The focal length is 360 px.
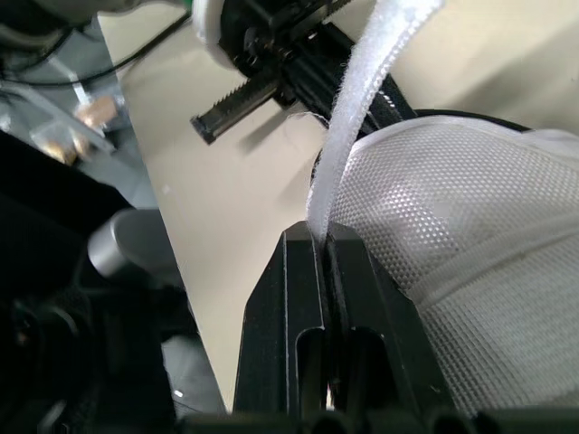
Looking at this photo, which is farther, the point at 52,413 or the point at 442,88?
the point at 52,413

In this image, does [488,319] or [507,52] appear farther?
[507,52]

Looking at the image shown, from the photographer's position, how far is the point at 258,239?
180mm

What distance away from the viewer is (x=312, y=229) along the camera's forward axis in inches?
3.66

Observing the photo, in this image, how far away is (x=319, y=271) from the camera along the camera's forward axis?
0.238 ft

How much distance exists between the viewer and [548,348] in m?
0.072

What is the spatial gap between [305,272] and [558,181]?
0.079 meters

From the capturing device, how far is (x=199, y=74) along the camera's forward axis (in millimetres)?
249

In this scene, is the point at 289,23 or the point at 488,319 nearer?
the point at 488,319

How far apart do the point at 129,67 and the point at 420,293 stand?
29.9cm

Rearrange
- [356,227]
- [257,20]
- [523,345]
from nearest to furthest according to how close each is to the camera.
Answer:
[523,345]
[356,227]
[257,20]

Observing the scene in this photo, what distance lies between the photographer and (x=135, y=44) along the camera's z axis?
0.985 ft

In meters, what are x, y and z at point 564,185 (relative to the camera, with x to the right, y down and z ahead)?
(0.074, -0.009, 0.096)

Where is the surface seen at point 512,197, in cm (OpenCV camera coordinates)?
(5.9, -0.6, 9.4)

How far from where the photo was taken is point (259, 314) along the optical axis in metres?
0.064

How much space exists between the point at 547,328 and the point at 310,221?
0.186 ft

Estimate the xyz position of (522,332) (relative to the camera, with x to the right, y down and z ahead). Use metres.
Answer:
(0.048, 0.024, 0.073)

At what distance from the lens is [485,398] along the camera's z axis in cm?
7.1

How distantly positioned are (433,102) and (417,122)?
0.053 metres

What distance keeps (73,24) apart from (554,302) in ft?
0.971

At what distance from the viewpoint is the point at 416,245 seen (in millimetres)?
93

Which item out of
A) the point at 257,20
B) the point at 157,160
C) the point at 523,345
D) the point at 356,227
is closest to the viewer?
the point at 523,345

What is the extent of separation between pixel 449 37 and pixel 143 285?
1.120ft
